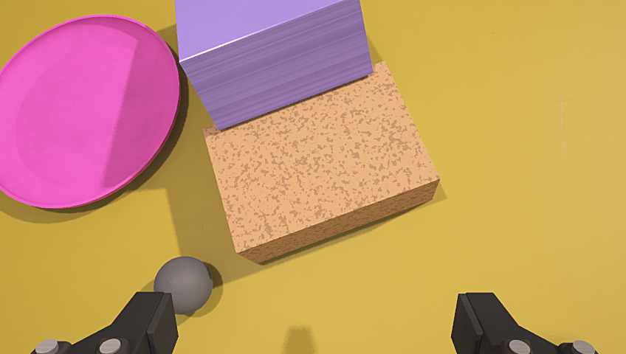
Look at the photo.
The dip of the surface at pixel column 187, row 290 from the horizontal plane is 35 deg.
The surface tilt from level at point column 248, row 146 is 0 deg.
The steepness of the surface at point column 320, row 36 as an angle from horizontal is 68 deg.
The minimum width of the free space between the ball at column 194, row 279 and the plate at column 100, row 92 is 62 mm.
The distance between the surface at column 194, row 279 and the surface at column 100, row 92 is 166 mm.
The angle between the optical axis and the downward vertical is 20 deg.
